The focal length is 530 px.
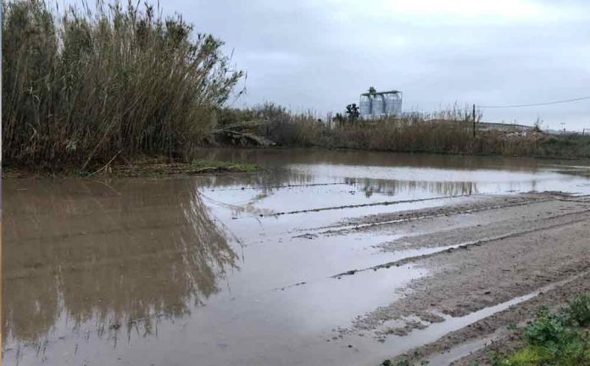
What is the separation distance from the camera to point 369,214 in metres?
9.94

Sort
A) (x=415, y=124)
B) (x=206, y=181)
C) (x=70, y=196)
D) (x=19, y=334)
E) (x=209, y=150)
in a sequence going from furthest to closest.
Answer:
1. (x=415, y=124)
2. (x=209, y=150)
3. (x=206, y=181)
4. (x=70, y=196)
5. (x=19, y=334)

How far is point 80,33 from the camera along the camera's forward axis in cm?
1258

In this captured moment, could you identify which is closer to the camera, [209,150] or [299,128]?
[209,150]

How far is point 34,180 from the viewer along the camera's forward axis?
11562 mm

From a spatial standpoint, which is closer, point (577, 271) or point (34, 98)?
point (577, 271)

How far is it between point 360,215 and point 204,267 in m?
4.34

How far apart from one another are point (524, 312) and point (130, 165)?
36.5 ft

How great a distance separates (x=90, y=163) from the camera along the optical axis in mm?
13016

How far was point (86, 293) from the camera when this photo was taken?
16.6ft

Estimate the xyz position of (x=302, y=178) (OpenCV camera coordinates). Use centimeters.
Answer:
(22, -14, 1628)

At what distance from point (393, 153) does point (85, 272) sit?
2966 cm

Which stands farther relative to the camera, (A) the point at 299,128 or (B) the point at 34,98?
(A) the point at 299,128

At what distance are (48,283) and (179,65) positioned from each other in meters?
10.1

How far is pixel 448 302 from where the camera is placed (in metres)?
5.27

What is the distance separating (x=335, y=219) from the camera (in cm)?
934

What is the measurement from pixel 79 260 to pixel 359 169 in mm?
15285

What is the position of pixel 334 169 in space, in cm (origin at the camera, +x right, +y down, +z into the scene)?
(148, -49, 2008)

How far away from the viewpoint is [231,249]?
6.96m

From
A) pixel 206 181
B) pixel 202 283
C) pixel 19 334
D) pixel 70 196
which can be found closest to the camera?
pixel 19 334

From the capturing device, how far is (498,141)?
35719 mm

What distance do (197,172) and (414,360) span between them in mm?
11870

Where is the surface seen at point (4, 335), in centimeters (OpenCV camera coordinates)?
(-222, 117, 408)
